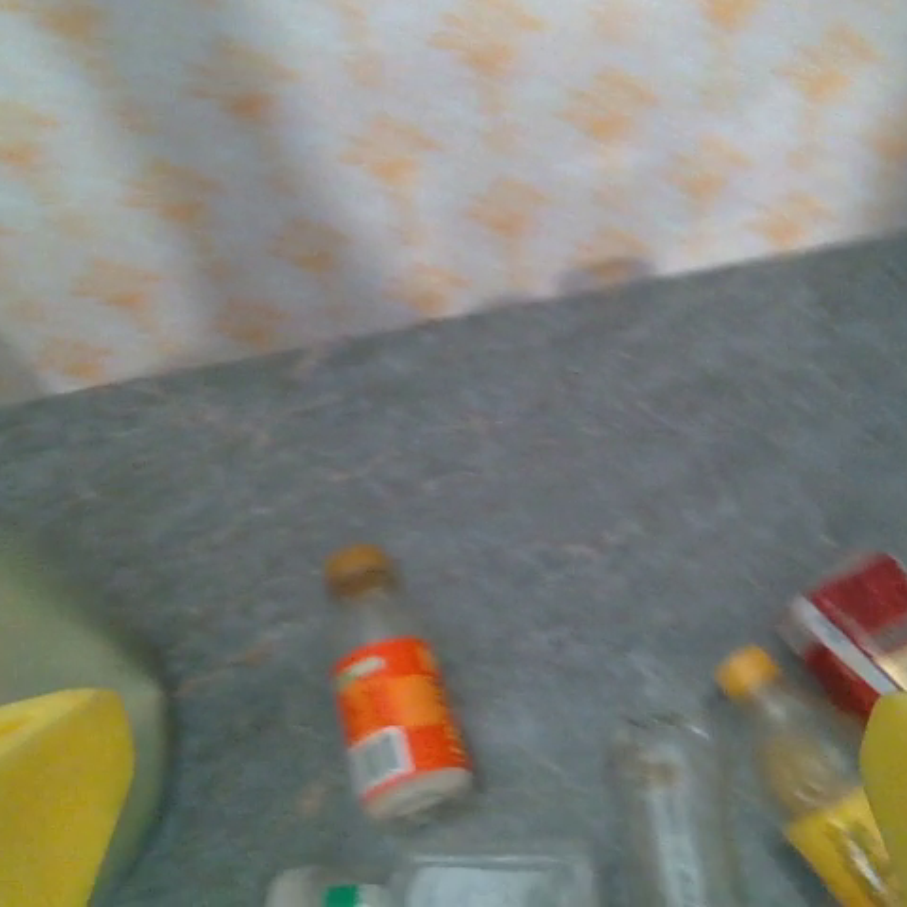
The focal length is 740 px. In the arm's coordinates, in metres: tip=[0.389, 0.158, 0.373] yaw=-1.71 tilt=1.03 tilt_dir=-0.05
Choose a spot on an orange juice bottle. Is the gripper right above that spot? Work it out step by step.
Orange juice bottle: at (409, 766)
Spot straight below the gripper: (591, 864)
Offset right in the image ≈ -0.087 m
Offset up in the image ≈ 0.044 m
Image right, in the arm's axes = (cos(yaw), sin(yaw)) = (cos(-1.71), sin(-1.71)) = (-0.139, -0.990)
Image up, in the arm's axes = (-sin(yaw), cos(yaw)) = (0.990, -0.139)
Move = offset right × image right + offset up × image up = -0.087 × (-0.139, -0.990) + 0.044 × (0.990, -0.139) = (0.056, 0.080) m
New position = tip + move = (0.389, 0.158) + (0.056, 0.080) = (0.445, 0.238) m
Distance to move = √(0.056² + 0.080²) = 0.098 m
Lined up (within 0.02 m)? 0.098 ≥ 0.02, so no
